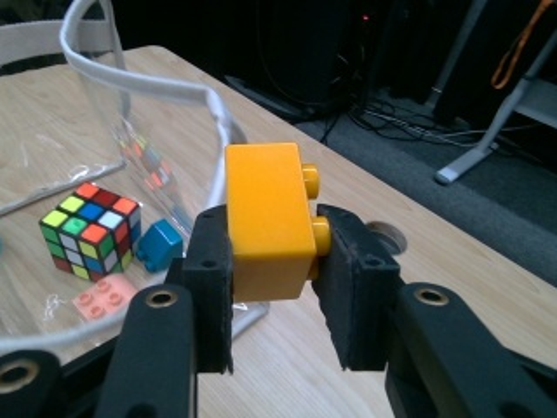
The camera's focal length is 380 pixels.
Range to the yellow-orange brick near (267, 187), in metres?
Approx. 0.093 m.

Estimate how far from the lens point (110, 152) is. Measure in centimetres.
Approx. 44.0 cm.

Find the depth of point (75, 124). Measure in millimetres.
Approx. 467 mm.

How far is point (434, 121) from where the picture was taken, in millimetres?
Approx. 2088 mm.

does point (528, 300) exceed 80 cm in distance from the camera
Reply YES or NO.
NO.

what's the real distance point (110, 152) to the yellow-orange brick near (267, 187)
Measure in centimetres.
Approx. 40.5 cm.

